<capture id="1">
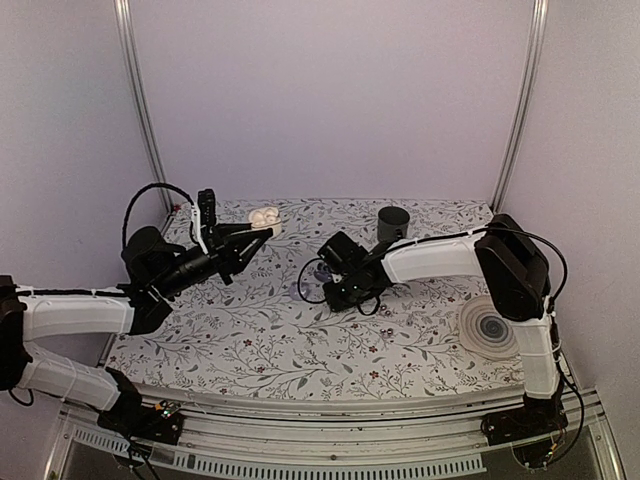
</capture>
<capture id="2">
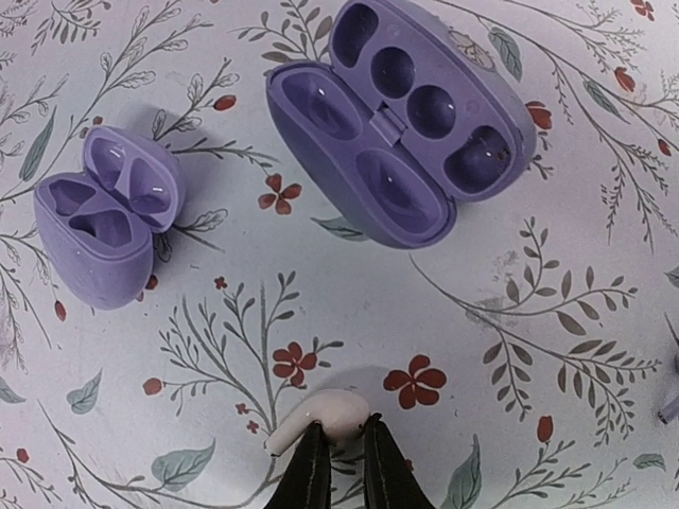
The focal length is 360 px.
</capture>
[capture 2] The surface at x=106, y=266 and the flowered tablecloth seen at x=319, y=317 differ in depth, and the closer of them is the surface at x=106, y=266.
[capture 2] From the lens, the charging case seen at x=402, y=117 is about 85 mm away.
